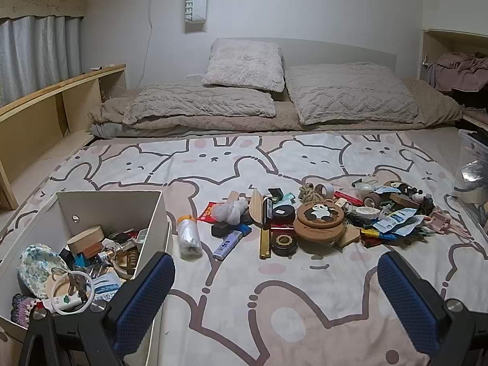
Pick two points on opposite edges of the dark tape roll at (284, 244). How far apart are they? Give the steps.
True size ~ 4.9 cm
Edges: (270, 244), (297, 244)
Apparent size = 297 - 270 = 27 px
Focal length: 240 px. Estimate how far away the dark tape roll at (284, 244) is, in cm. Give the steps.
Distance = focal length * true size / apparent size = 240 * 4.9 / 27 = 43.6 cm
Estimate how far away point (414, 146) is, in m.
0.876
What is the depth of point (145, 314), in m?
0.074
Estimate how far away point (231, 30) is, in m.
1.151
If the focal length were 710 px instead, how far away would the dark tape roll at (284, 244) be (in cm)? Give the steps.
Distance = focal length * true size / apparent size = 710 * 4.9 / 27 = 128.9 cm
